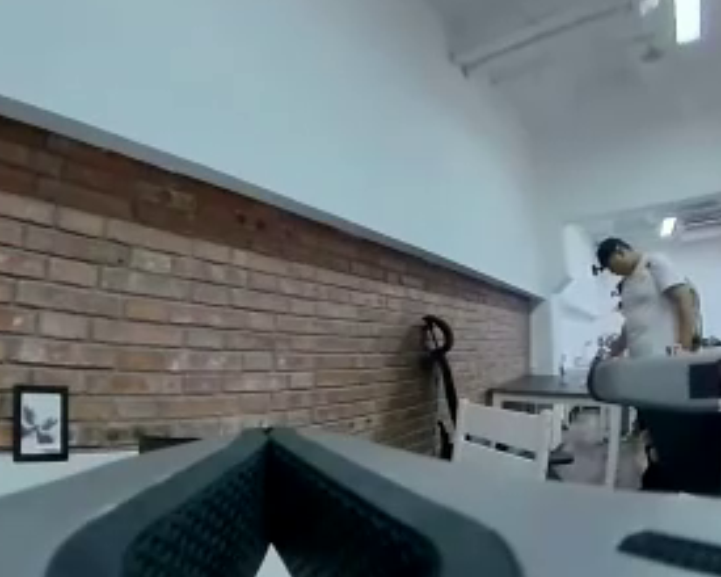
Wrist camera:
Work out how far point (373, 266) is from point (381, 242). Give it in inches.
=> 4.6 inches
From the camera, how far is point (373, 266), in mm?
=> 1614 millimetres
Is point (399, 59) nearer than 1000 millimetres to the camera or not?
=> nope
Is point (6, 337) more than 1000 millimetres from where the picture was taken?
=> nope
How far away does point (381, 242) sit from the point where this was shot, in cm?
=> 154.2 centimetres
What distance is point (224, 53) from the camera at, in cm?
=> 88.3 centimetres
